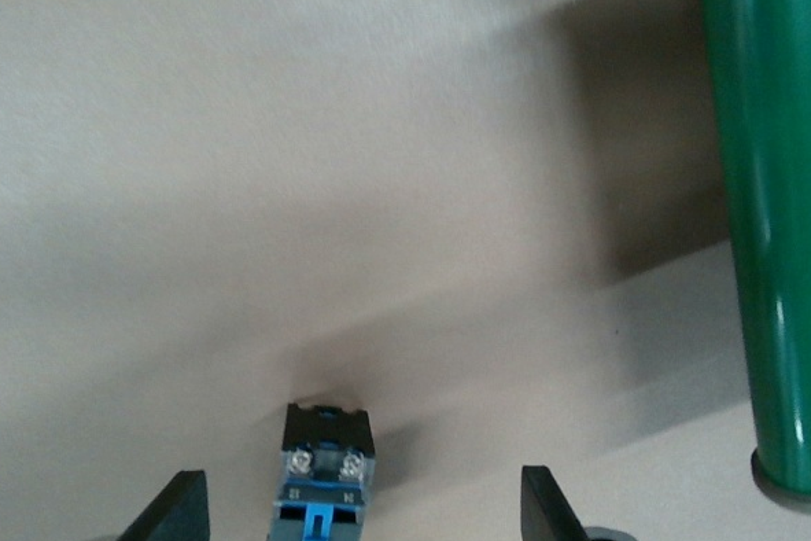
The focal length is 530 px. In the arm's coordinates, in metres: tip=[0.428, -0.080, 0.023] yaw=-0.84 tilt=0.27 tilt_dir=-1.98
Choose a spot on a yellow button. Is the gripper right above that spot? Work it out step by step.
Yellow button: at (319, 507)
Where the gripper would land: (367, 472)
Gap right in the image ≈ -0.015 m
Gap up in the image ≈ -0.008 m
Image right, in the arm's axes = (cos(yaw), sin(yaw)) = (cos(-0.84), sin(-0.84)) = (0.667, -0.745)
Image up, in the arm's axes = (-sin(yaw), cos(yaw)) = (0.745, 0.667)
Move = gap right · image right + gap up · image up = -0.015 · (0.667, -0.745) + (-0.008) · (0.745, 0.667) = (-0.016, 0.006) m
New position = tip + move = (0.428, -0.080) + (-0.016, 0.006) = (0.412, -0.074) m
Length of the move = √((-0.016)² + 0.006²) = 0.017 m
Lined up (within 0.02 m)? 0.017 < 0.02, so yes
